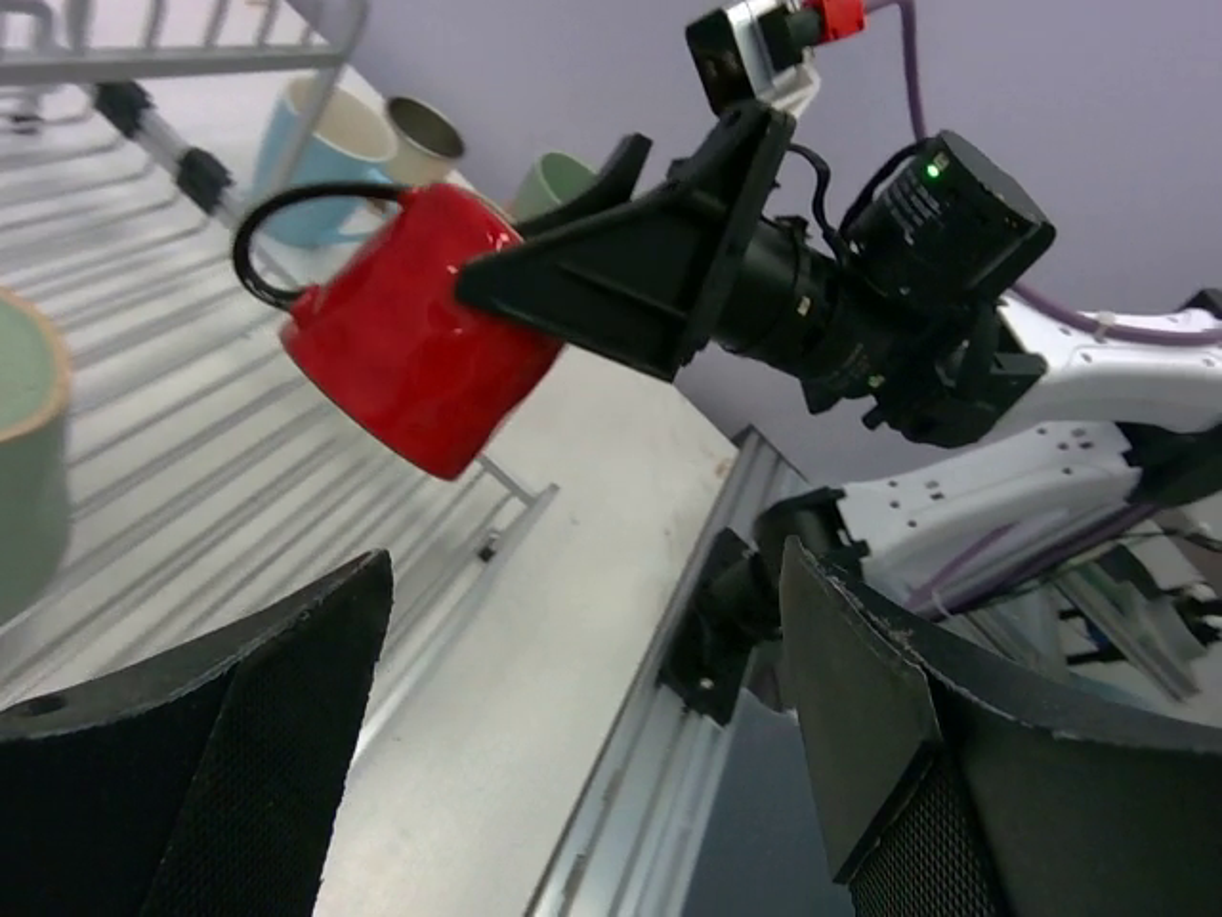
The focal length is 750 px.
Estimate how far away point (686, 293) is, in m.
0.268
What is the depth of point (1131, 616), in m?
1.359
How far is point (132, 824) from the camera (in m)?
0.071
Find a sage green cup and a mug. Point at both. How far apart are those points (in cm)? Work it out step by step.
Sage green cup: pixel (35, 371), depth ≈ 25.0 cm
Mug: pixel (422, 367), depth ≈ 26.1 cm
Offset across the image ≈ 12.9 cm
Depth offset = 26.1 − 25.0 = 1.1 cm
Straight-line distance = √(offset across the image² + depth offset²) = √(12.9² + 1.1²) = 12.9 cm
